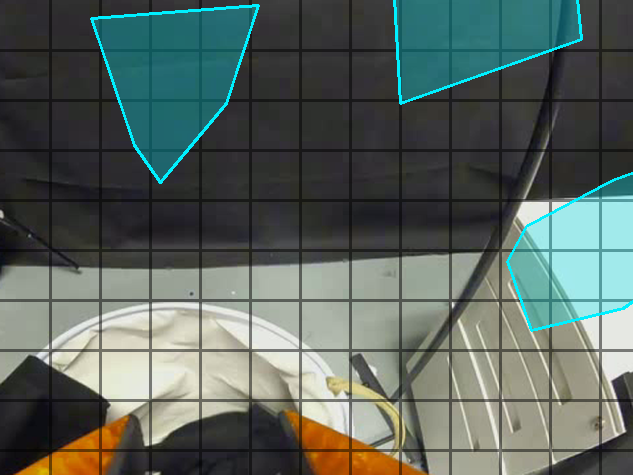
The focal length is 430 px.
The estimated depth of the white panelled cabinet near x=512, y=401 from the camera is 52 cm.
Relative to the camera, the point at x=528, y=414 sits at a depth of 48 cm.
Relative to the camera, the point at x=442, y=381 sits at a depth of 75 cm.
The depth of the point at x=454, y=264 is 121 cm.
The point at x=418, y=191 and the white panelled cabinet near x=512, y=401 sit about 64 cm from each other.
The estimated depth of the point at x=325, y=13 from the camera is 68 cm.
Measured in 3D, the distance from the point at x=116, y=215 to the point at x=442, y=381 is 85 cm.
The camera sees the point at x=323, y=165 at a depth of 93 cm.
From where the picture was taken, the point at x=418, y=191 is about 103 cm away.
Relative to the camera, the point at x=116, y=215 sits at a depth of 95 cm.
